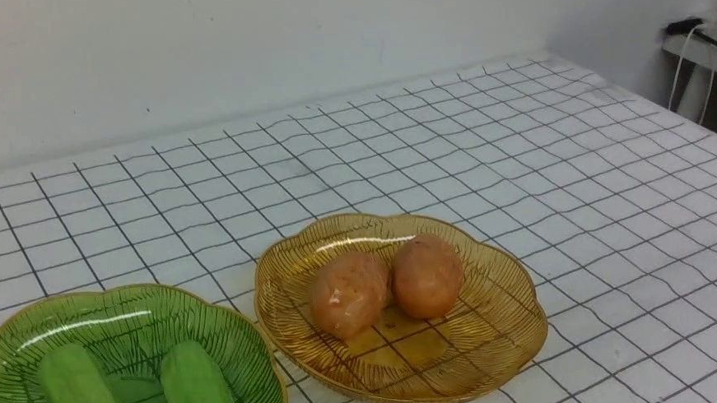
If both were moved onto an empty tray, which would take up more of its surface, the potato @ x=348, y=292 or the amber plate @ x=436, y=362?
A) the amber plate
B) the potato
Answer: A)
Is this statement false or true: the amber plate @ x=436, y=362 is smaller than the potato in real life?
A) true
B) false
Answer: B)
